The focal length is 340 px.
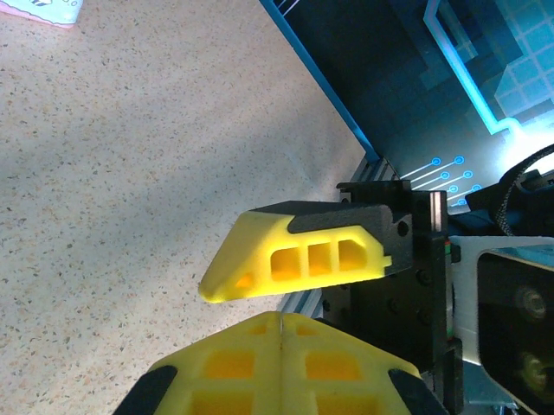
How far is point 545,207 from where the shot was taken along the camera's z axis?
15.9 centimetres

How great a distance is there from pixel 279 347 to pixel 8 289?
24.6 centimetres

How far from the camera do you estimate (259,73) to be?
53.6cm

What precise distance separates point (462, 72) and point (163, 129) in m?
0.535

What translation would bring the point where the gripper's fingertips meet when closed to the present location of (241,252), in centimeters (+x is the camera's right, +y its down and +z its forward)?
(-1.3, -1.9, 1.9)

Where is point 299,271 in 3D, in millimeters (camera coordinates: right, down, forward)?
(8, 21, 111)

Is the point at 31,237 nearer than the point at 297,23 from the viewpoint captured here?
Yes

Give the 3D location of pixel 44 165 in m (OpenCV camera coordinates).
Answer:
(-0.191, -0.034, 0.273)

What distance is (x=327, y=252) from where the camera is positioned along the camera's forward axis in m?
0.113

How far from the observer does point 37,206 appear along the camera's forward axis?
0.852 feet

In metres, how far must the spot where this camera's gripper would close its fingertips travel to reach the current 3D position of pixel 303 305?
0.338

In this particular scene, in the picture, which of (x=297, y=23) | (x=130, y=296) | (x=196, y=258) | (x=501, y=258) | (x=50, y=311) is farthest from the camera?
(x=297, y=23)

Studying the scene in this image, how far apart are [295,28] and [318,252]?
0.690 meters

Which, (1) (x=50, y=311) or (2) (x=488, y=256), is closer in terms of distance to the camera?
(2) (x=488, y=256)

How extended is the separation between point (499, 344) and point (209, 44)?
49.1 cm

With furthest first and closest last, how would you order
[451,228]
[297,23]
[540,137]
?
1. [297,23]
2. [540,137]
3. [451,228]

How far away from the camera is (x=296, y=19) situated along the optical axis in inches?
26.70

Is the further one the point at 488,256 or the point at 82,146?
the point at 82,146

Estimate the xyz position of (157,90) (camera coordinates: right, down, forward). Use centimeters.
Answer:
(-13.6, -13.4, 38.3)

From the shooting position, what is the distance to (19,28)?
30.1cm

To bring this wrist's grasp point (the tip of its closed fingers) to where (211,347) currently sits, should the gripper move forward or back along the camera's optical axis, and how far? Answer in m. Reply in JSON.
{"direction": "back", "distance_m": 0.022}

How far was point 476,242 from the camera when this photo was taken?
126 millimetres

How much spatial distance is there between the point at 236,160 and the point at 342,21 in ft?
1.337

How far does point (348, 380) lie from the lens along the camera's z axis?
60mm

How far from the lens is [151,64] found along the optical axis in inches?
15.37

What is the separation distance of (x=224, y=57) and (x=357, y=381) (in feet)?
1.657

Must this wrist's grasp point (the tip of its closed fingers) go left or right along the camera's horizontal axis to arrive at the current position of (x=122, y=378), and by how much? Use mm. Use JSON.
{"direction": "left", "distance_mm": 120}
